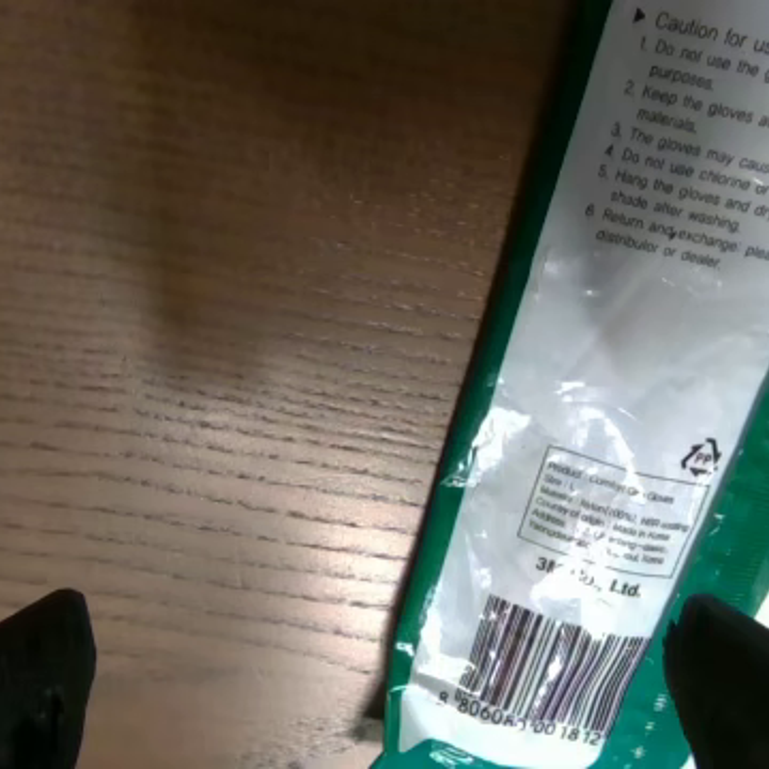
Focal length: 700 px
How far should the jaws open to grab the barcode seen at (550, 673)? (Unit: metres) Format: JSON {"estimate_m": 0.034}
